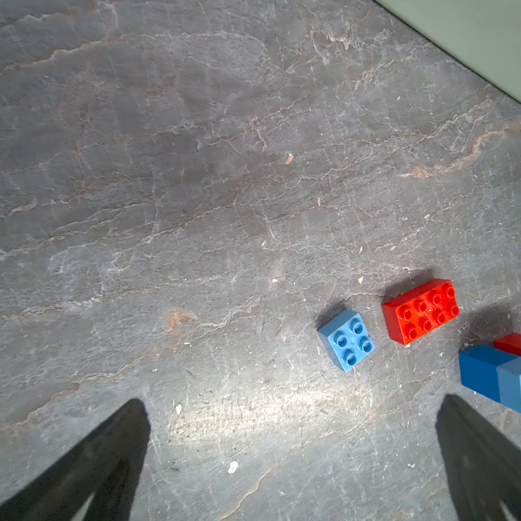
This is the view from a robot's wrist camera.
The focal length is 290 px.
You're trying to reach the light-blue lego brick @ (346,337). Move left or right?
Right

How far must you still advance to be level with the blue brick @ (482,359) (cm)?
13.3 centimeters

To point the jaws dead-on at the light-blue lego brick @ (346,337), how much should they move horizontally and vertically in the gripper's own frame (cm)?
Right: 4.3 centimeters; down: 6.3 centimeters

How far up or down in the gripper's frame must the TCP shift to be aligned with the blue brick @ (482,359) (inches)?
Down: 4.4 inches

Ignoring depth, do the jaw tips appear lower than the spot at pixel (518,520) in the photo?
No

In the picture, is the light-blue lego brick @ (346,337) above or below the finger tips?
Above

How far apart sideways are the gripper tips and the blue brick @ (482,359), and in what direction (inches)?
Right: 6.9 inches

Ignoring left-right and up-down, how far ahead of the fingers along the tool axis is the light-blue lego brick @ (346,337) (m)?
0.105 meters

